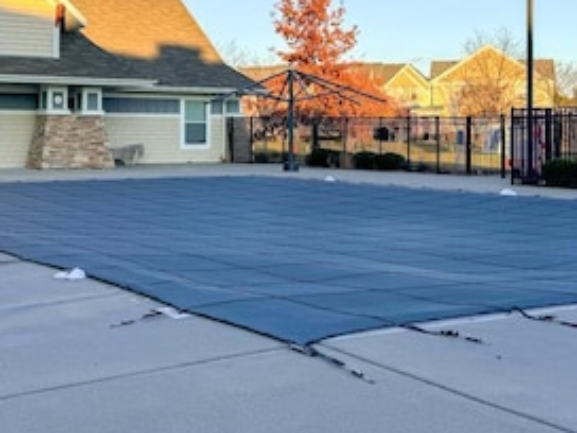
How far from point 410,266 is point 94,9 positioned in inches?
907

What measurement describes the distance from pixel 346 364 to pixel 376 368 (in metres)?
0.16

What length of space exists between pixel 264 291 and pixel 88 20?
75.5ft

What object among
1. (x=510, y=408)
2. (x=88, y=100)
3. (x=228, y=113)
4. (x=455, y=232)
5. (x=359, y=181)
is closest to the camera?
(x=510, y=408)

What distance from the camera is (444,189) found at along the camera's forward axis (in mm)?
17838

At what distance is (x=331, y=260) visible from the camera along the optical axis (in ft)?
27.7

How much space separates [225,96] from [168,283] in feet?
67.8

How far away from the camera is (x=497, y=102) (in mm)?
40807

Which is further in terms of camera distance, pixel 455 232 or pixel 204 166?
pixel 204 166

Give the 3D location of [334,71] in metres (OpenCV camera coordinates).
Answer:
(1.79, -5.68, 34.14)

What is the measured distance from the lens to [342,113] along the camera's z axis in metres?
32.8

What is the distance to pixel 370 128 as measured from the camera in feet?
117

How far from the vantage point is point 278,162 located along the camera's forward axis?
2791cm

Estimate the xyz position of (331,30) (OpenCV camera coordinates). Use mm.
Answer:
(1746, -7386, 34592)

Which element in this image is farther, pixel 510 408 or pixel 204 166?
pixel 204 166

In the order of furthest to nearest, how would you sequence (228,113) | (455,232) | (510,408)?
(228,113)
(455,232)
(510,408)

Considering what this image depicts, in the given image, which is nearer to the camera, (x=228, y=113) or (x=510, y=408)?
(x=510, y=408)

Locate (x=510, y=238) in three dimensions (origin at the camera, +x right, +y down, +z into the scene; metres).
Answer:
(2.56, 0.23, 10.59)

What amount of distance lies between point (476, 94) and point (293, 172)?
68.9 ft

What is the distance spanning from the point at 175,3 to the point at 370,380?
2845 centimetres

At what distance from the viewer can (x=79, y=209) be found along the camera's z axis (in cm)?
1346

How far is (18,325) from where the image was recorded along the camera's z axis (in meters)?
5.74

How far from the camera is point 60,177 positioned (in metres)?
20.6
